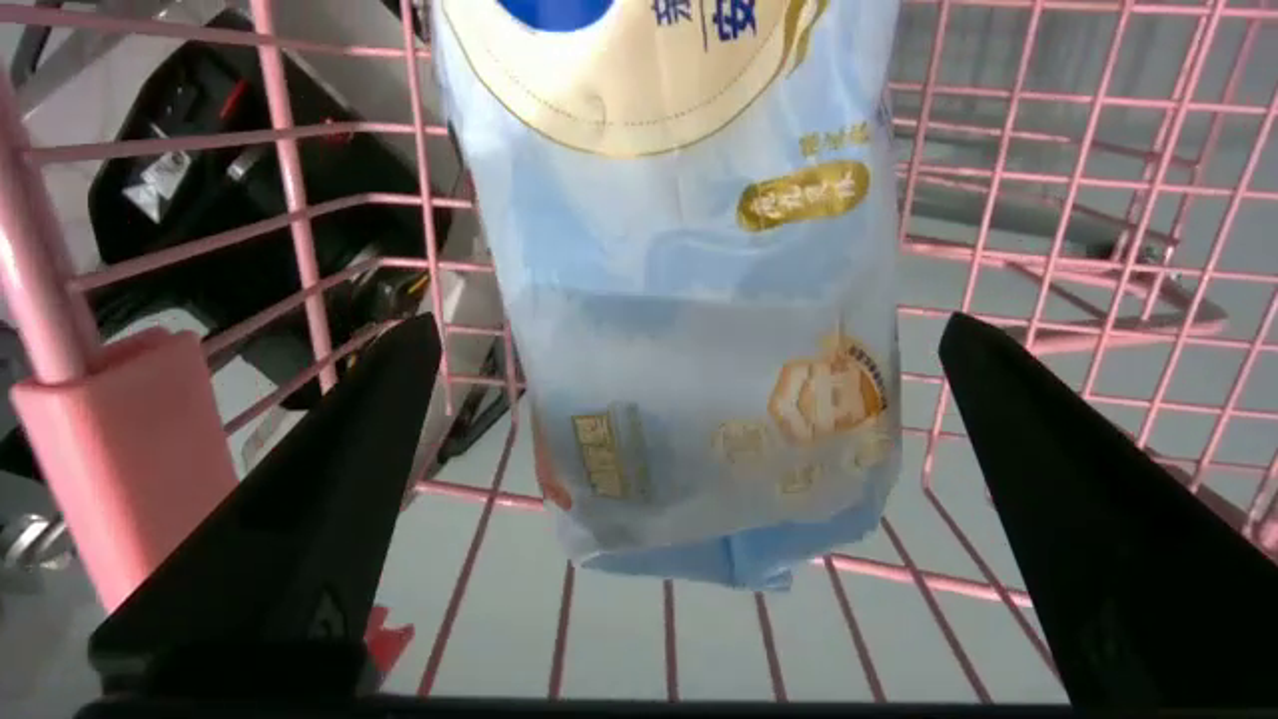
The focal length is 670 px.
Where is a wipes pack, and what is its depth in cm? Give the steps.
Position in the image: (679, 342)
Opposite edges: (501, 296), (893, 293)
Size in pixels = √((893 − 501)² + (296 − 293)²) = 392 px
Real size ≈ 6.5 cm
Depth = focal length × real size ÷ size in pixels = 670 × 6.5 ÷ 392 = 11.1 cm
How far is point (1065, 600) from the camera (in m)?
0.09
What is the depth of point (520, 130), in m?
0.10
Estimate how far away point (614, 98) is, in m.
0.09
